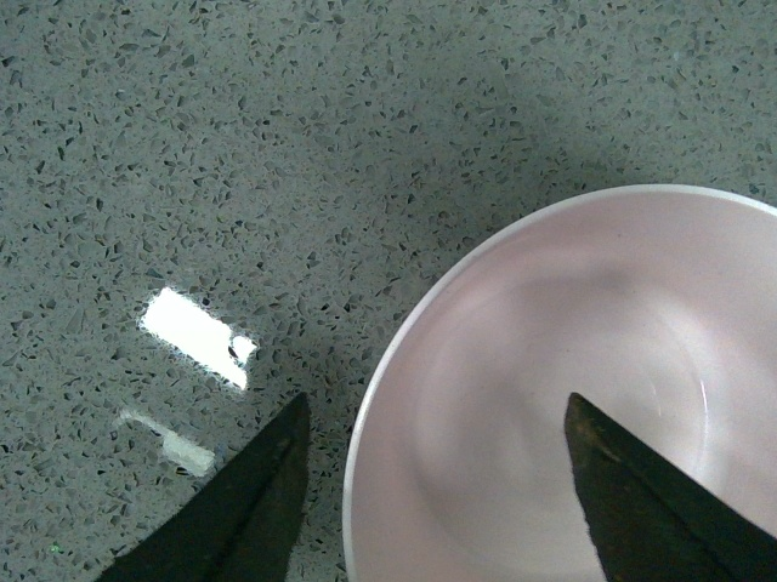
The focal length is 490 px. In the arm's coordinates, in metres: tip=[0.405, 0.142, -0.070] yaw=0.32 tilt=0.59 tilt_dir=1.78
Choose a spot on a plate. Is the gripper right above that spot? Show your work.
Plate: at (629, 297)
Spot straight below the gripper: (411, 388)
Offset right in the picture ≈ 0.061 m
Offset up in the picture ≈ 0.025 m
Picture right, in the arm's axes = (cos(yaw), sin(yaw)) = (cos(0.32), sin(0.32)) = (0.949, 0.315)
Picture up, in the arm's axes = (-sin(yaw), cos(yaw)) = (-0.315, 0.949)
Move = offset right × picture right + offset up × picture up = 0.061 × (0.949, 0.315) + 0.025 × (-0.315, 0.949) = (0.050, 0.043) m
Target = tip + move = (0.405, 0.142) + (0.050, 0.043) = (0.455, 0.185) m
Distance to move = √(0.050² + 0.043²) = 0.066 m
Lined up (within 0.02 m)? 0.066 ≥ 0.02, so no
